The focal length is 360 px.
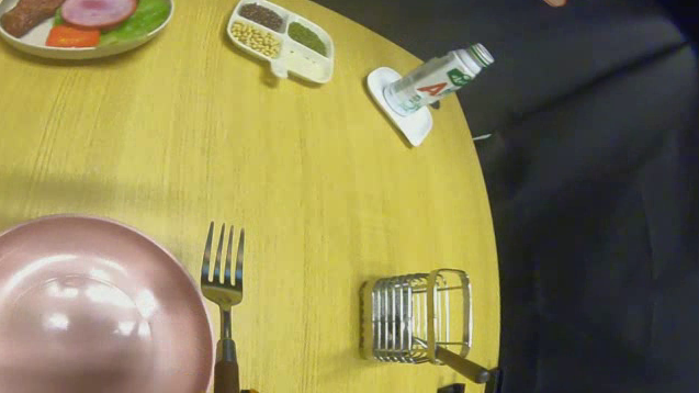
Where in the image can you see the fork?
(223, 288)

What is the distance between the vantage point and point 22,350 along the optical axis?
142 millimetres

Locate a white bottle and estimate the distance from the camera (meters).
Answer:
(438,78), 0.511 meters

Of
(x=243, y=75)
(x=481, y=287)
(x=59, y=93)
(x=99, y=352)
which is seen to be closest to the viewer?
(x=99, y=352)

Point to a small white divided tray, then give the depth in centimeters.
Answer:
(282, 42), 44.8 centimeters

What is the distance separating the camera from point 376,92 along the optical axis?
0.56m

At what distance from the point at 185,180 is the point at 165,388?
0.20 m

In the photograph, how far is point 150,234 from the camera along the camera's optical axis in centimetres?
25.2

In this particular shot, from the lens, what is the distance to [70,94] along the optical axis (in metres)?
0.24

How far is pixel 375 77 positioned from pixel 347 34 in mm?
127

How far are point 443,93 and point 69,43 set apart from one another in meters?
0.49

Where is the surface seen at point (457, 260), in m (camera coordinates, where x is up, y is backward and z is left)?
(-0.106, -0.549, -0.175)

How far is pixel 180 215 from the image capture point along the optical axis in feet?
0.91

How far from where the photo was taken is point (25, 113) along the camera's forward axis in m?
0.21

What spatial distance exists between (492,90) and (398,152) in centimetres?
52.8

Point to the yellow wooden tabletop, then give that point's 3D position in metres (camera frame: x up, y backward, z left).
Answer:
(136,145), at (0.058, -0.272, 0.179)

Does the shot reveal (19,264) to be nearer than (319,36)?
Yes

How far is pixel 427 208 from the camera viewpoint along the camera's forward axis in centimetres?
53.5

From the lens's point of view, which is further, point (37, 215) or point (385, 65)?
point (385, 65)

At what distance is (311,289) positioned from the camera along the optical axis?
338mm

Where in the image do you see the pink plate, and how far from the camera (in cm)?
(76,337), 17.5 cm

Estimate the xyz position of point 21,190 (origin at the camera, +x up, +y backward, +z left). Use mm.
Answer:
(19, -189, 241)

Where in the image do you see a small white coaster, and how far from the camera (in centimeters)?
(404, 112), 58.0 centimeters
